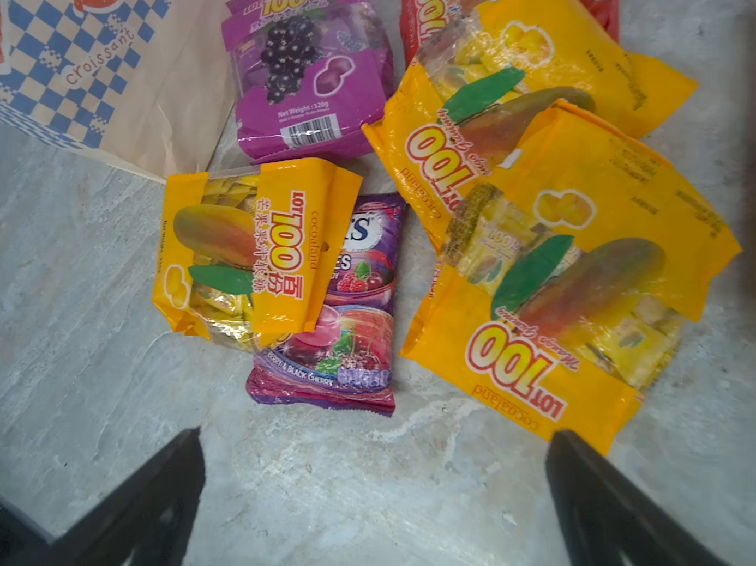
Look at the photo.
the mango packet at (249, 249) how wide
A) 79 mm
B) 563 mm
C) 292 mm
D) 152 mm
D
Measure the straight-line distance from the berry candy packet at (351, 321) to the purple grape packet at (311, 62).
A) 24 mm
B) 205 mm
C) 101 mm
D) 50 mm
B
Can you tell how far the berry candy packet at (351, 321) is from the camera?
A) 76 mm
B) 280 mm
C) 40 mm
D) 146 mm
B
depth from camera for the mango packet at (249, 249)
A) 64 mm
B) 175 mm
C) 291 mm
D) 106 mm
C
